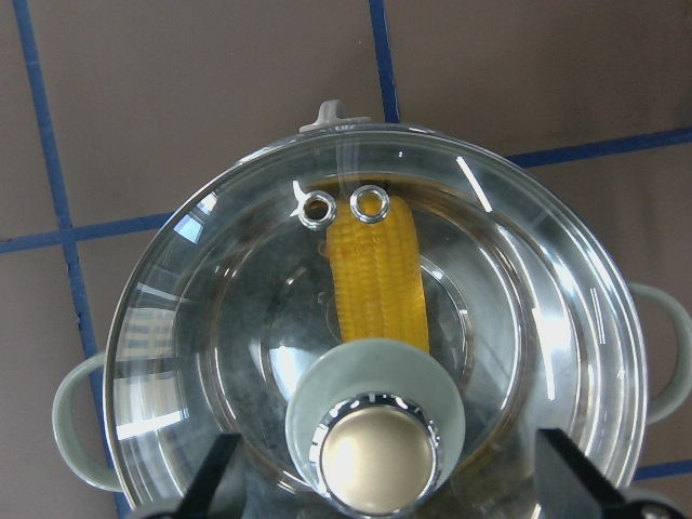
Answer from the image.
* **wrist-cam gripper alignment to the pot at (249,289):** Left: 6.7 centimeters, up: 3.2 centimeters.
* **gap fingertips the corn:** 11.4 centimeters.
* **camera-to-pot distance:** 27.3 centimeters.
